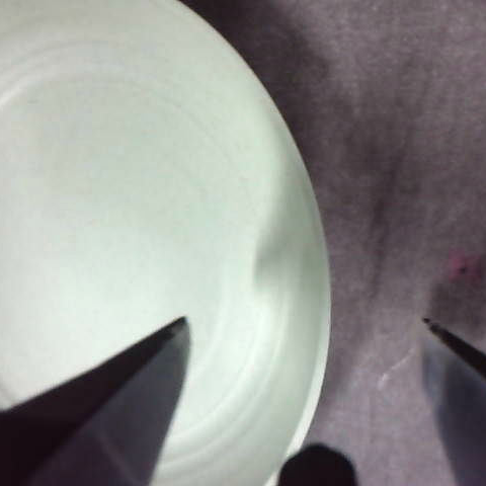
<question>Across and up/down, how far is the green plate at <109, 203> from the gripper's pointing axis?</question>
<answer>3.1 in left and 0.9 in up</answer>
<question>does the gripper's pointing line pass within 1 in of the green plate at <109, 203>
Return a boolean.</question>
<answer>false</answer>
